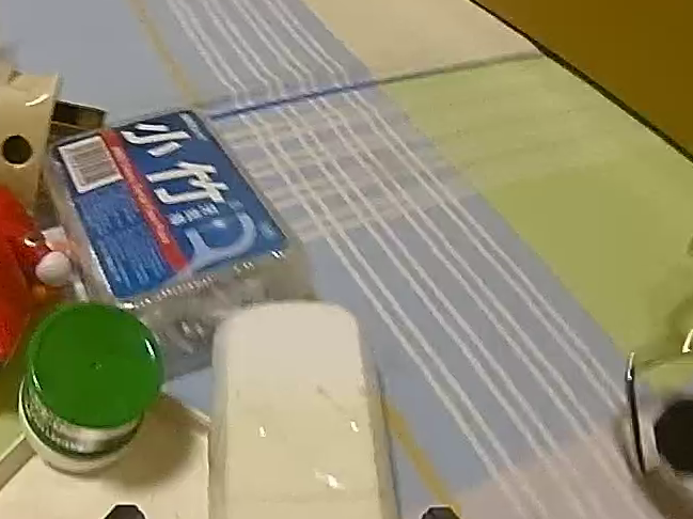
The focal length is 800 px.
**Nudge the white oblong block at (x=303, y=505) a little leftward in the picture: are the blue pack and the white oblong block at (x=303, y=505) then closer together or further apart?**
closer together

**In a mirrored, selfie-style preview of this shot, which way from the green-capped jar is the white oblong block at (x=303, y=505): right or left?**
left

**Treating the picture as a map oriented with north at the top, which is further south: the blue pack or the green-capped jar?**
the green-capped jar

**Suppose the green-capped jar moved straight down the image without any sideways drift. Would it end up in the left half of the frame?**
yes

